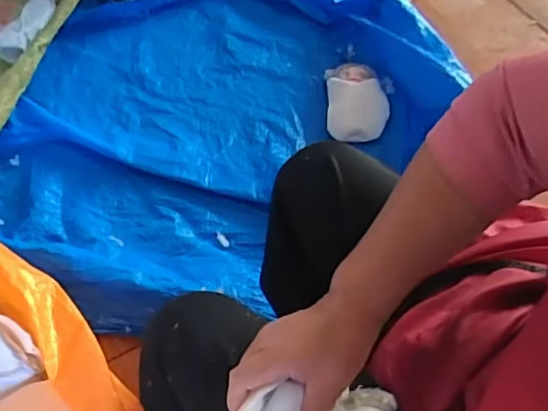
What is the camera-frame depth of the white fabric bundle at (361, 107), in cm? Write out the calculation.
Edge pixels: (355, 63), (355, 143)
True size across the line of sight ≈ 17.1 cm
Apparent size = 143 - 63 = 80 px
Focal length ≈ 550 px
Distance = focal length × true size / apparent size = 550 × 17.1 / 80 = 117.6 cm
